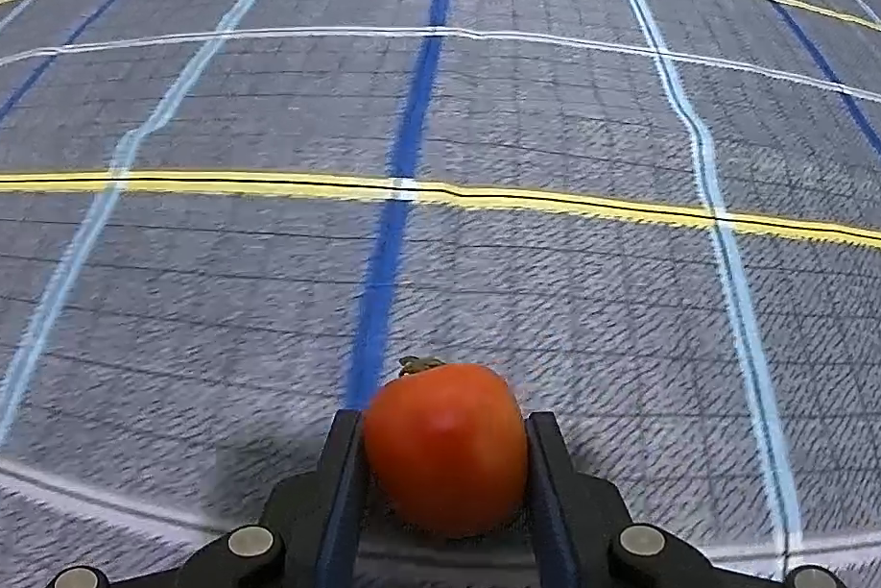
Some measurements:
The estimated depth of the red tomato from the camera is 4 inches.
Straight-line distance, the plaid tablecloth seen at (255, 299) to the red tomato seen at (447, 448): 3 inches.
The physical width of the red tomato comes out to 1 inch.
